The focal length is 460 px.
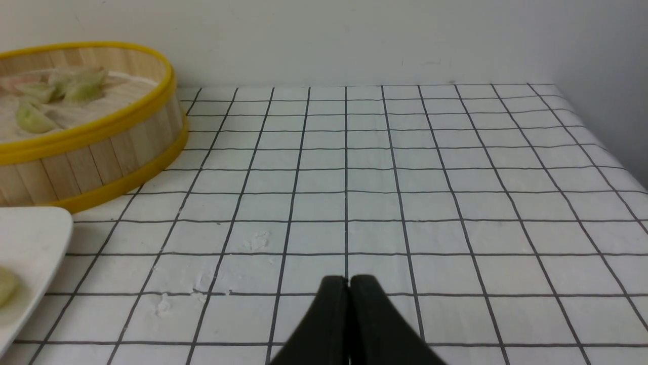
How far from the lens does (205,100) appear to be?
58.6 cm

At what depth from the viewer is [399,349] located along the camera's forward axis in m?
0.08

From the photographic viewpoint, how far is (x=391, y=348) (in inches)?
3.18

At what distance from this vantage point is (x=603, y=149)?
46.5 centimetres

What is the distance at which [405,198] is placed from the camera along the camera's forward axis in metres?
0.40

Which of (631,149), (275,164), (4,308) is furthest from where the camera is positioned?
(631,149)

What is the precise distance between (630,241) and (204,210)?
340mm

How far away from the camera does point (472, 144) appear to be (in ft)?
1.57

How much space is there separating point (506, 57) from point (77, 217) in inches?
20.20

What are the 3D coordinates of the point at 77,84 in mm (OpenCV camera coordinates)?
(-276, -114, 497)

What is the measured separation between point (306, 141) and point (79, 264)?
242 mm

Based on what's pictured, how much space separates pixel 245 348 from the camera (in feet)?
0.92

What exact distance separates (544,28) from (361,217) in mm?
368

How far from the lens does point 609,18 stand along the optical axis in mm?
551

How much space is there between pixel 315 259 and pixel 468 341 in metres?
0.12

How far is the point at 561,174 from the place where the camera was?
42.9 centimetres

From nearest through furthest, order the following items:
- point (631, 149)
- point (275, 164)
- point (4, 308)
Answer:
point (4, 308) < point (275, 164) < point (631, 149)

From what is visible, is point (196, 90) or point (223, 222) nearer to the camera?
point (223, 222)

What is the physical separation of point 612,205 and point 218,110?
0.43m

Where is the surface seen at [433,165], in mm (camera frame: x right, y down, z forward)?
(97, -25, 447)

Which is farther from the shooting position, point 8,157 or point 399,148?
point 399,148

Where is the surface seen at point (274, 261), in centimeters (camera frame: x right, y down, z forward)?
(-4.4, 5.2, 34.1)

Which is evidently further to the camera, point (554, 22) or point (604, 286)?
point (554, 22)
